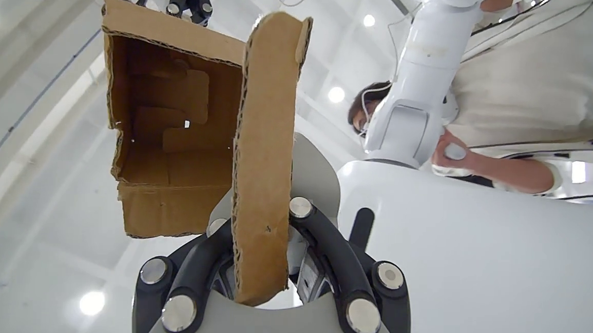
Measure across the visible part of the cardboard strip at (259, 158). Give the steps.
Real size ≈ 1.9 cm
Endpoints: (234, 156), (291, 161)
Size in the image = sqrt((291 - 234)^2 + (161 - 156)^2) = 57 px
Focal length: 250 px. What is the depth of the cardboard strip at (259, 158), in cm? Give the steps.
Distance = focal length * real size / size in the image = 250 * 1.9 / 57 = 8.3 cm
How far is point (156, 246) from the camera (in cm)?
287.0
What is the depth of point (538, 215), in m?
0.23
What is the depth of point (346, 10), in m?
4.49
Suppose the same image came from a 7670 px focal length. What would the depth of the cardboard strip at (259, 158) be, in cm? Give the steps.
Distance = focal length * real size / size in the image = 7670 * 1.9 / 57 = 255.7 cm
